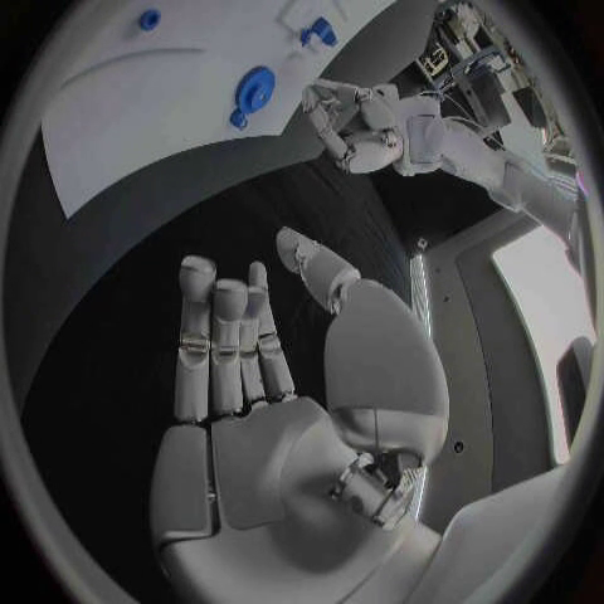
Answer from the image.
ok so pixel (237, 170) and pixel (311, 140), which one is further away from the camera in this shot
pixel (311, 140)

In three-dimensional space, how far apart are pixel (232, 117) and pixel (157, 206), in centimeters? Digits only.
15.7

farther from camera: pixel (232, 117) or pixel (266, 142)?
pixel (266, 142)

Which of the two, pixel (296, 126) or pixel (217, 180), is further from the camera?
pixel (296, 126)

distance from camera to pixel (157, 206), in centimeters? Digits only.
19.6

